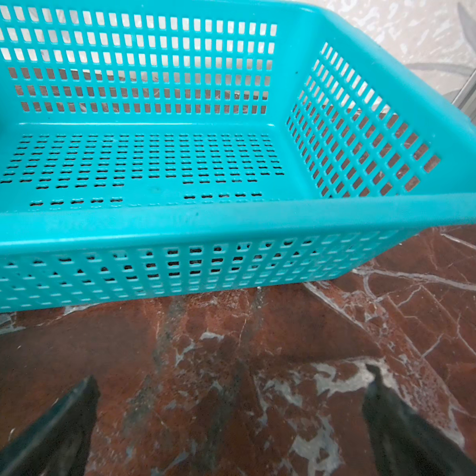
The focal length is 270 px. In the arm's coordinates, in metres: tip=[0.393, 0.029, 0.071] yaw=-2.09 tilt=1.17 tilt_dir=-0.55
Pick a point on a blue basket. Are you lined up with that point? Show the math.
Blue basket: at (121, 154)
Going straight down, the gripper lands at: (213, 423)
Error right in the image ≈ -0.096 m
Error up in the image ≈ 0.206 m
Image right, in the arm's axes = (cos(yaw), sin(yaw)) = (cos(-2.09), sin(-2.09)) = (-0.496, -0.868)
Image up, in the arm's axes = (-sin(yaw), cos(yaw)) = (0.868, -0.496)
Move = error right · image right + error up · image up = -0.096 · (-0.496, -0.868) + 0.206 · (0.868, -0.496) = (0.226, -0.019) m
Goal = tip + move = (0.393, 0.029) + (0.226, -0.019) = (0.619, 0.010) m
Length of the move = √(0.226² + (-0.019)²) = 0.227 m
Lined up (within 0.02 m)? 0.227 ≥ 0.02, so no
